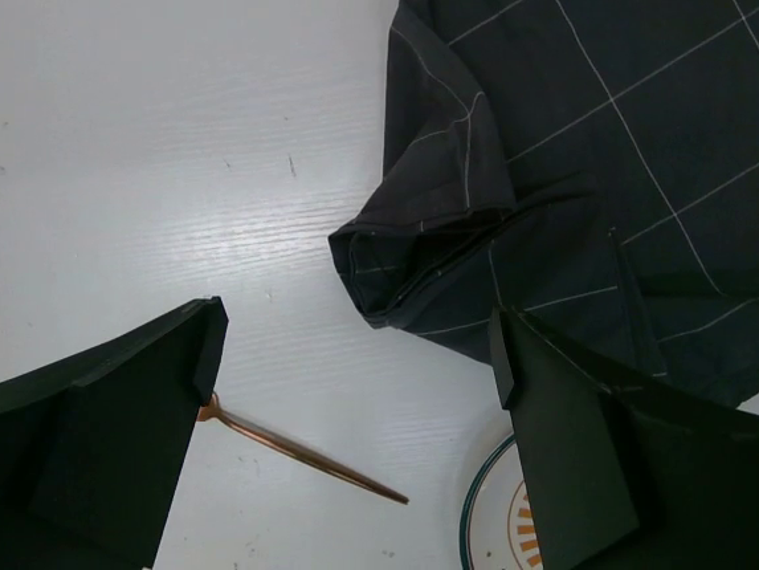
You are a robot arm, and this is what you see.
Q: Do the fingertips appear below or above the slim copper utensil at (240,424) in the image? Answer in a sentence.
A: In the image, the fingertips are above the slim copper utensil at (240,424).
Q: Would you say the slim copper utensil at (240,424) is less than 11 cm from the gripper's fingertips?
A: No
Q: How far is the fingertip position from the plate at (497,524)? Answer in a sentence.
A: The plate at (497,524) sits 31.0 cm from the gripper's fingertips.
